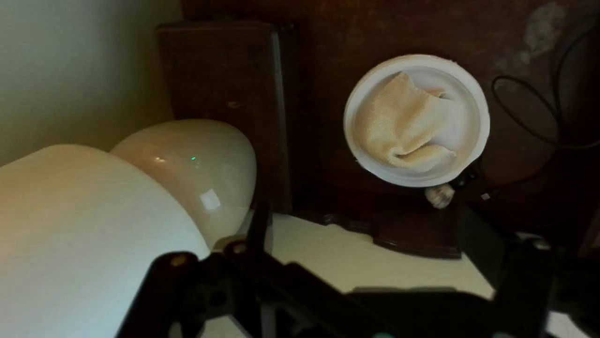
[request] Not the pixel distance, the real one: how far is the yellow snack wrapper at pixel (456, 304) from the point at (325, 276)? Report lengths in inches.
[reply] not visible
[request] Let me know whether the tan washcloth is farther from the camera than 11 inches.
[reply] yes
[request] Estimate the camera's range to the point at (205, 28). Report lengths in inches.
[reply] 22.6 inches
